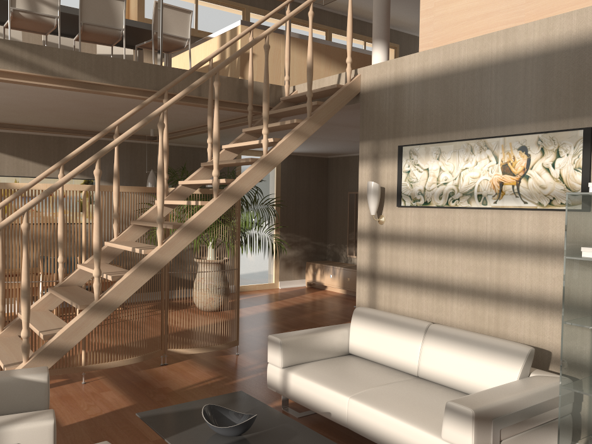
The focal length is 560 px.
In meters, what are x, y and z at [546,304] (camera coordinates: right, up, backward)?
(1.56, -0.51, -3.46)

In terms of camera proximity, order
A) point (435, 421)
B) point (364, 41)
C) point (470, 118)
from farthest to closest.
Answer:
point (364, 41) > point (470, 118) > point (435, 421)

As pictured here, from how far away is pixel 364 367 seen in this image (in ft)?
12.6

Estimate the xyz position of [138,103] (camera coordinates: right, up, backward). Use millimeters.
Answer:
(-1558, 1172, -5571)

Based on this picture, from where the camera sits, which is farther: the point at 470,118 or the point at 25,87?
the point at 25,87

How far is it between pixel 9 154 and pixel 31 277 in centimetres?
358

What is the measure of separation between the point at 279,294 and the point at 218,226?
231cm

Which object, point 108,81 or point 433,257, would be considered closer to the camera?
point 433,257

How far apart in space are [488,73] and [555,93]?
525 mm

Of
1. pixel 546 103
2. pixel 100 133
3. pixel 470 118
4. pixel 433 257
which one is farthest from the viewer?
pixel 100 133

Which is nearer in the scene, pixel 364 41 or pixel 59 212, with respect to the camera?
pixel 59 212

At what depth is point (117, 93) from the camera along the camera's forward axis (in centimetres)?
469

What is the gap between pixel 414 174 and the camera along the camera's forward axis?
4.32 meters

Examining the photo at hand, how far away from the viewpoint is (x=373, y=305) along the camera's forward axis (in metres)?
4.71

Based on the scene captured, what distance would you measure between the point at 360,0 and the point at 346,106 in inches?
222

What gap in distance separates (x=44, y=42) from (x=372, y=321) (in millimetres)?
5033

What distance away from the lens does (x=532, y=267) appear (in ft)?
11.6

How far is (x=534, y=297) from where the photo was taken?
352 cm

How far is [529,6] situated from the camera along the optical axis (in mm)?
3751

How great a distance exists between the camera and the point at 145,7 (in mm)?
8291

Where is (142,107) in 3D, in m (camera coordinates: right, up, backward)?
(-1.28, 0.95, -4.68)

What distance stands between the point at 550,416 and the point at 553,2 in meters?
2.57

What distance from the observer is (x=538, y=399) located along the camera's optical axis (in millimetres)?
2899
